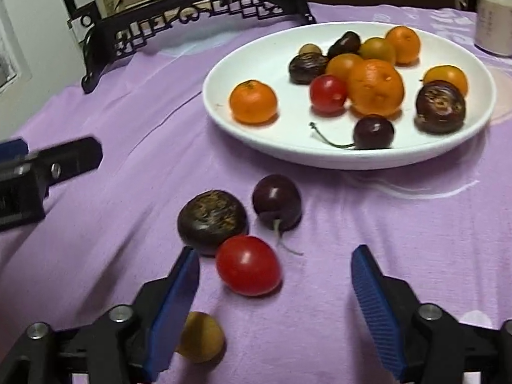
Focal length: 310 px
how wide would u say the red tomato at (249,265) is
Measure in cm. That'd be about 3.0 centimeters.
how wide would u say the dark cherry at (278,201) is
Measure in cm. That'd be about 2.6 centimeters.
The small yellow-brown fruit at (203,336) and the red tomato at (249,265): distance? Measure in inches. 1.5 inches
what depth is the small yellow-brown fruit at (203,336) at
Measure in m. It's 0.120 meters away.
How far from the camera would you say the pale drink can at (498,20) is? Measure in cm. Close to 28.6 centimeters.
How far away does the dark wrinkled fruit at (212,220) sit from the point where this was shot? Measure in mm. The dark wrinkled fruit at (212,220) sits about 162 millimeters away.
